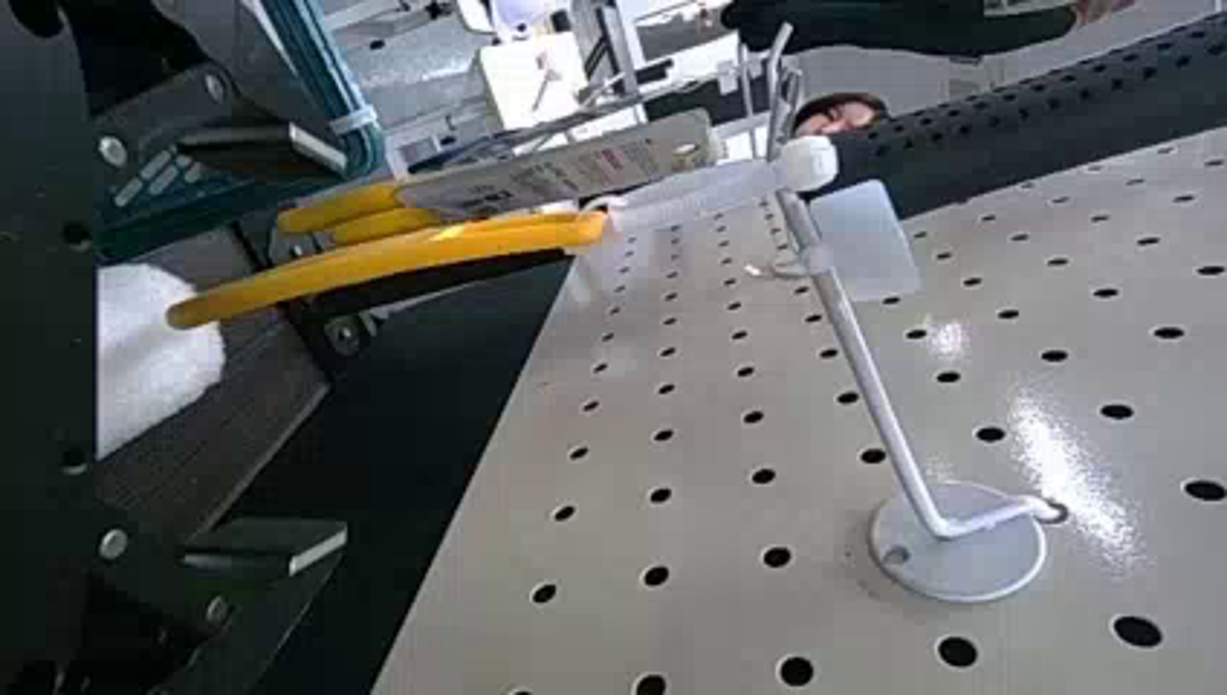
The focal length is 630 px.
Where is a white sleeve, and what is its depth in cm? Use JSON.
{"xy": [143, 360], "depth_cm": 14.5}
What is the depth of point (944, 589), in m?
0.12
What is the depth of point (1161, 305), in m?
0.18
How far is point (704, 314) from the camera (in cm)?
27.5
